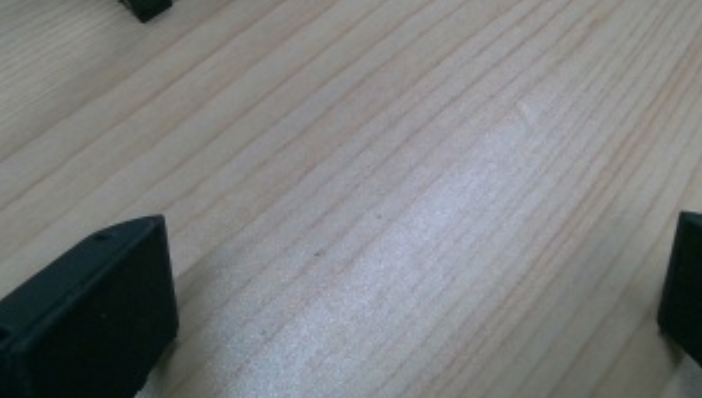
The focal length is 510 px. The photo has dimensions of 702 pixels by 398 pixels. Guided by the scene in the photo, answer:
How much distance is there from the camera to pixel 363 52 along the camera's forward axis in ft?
0.600

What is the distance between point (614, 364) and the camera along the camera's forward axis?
5.06 inches

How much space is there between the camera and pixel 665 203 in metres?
0.149

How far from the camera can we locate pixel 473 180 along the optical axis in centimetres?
15.6

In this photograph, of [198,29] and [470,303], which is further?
[198,29]

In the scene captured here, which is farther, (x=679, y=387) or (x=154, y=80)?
(x=154, y=80)

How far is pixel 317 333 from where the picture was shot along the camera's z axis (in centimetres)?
13.6

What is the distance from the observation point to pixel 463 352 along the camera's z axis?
13.2 cm

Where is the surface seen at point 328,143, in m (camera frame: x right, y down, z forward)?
(-0.007, -0.018, 0.165)

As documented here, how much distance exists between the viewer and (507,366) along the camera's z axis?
13.0 cm

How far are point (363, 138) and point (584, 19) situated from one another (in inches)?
3.86

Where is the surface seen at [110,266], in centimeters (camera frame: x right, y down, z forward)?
(-3.8, 1.1, 8.0)

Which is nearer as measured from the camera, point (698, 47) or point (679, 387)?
point (679, 387)

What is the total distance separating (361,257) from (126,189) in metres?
0.078

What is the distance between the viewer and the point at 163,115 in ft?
0.570

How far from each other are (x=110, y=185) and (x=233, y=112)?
1.79 inches

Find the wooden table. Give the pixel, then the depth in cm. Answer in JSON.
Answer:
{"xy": [394, 157], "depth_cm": 16.1}

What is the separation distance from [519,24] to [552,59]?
0.020 meters
